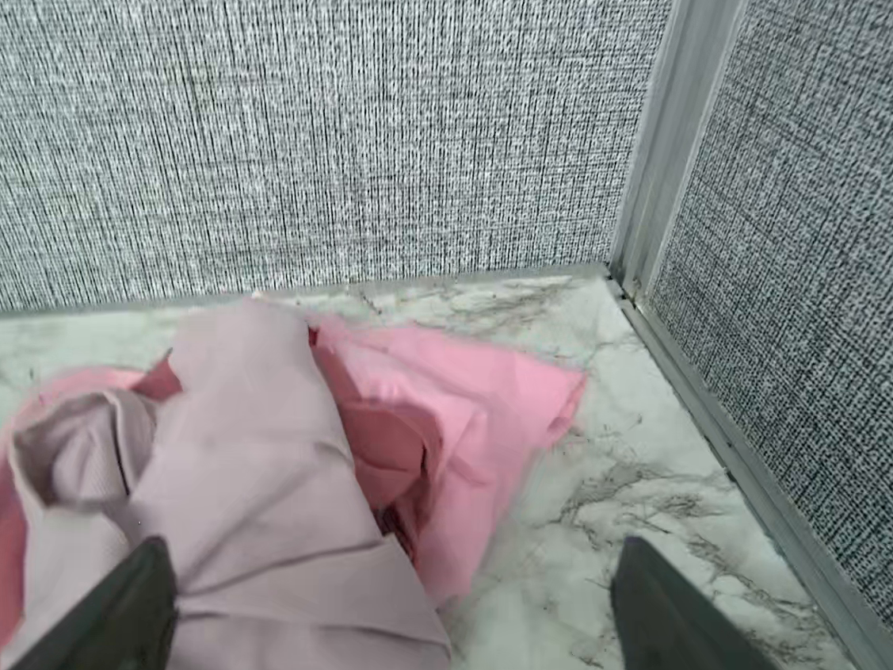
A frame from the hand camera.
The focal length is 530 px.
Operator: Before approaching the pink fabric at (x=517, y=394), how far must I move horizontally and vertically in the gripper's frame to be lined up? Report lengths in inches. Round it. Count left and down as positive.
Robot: -3, +6
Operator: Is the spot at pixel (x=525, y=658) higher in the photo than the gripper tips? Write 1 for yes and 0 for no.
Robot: 0
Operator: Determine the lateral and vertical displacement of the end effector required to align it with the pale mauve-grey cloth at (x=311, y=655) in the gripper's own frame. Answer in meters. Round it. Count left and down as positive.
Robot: +0.03, +0.13
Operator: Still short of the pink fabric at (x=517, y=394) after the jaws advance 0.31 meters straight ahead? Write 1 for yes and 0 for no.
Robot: 0
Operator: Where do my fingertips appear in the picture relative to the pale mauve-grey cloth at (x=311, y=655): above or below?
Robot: above
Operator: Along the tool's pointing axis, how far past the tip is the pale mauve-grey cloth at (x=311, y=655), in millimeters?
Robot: 60
